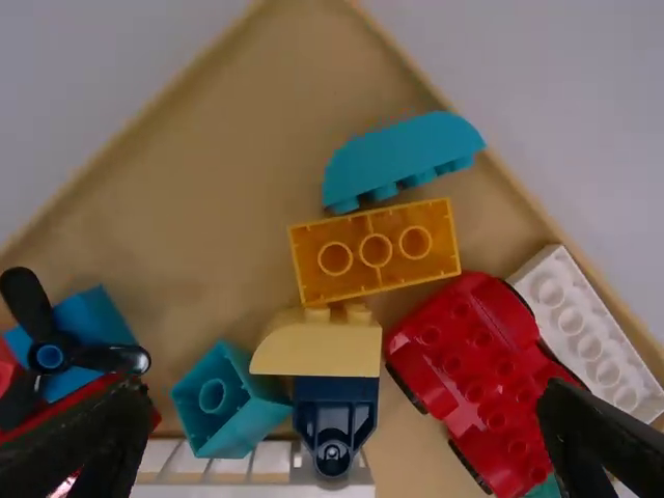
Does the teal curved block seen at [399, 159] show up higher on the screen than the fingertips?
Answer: yes
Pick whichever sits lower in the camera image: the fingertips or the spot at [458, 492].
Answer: the spot at [458, 492]
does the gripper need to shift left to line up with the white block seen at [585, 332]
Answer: no
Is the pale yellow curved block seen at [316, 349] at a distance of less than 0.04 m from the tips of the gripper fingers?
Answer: no
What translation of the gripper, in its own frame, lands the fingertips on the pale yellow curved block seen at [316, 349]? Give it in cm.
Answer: 1.0 cm left, 2.7 cm down, 5.1 cm forward
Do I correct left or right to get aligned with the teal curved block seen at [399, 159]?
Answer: right
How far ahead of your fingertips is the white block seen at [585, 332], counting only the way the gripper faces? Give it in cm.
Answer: about 7.7 cm
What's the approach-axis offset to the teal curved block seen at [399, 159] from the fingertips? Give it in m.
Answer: about 0.081 m
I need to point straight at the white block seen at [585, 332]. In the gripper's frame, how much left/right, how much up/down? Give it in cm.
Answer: 11.0 cm right, 3.9 cm down
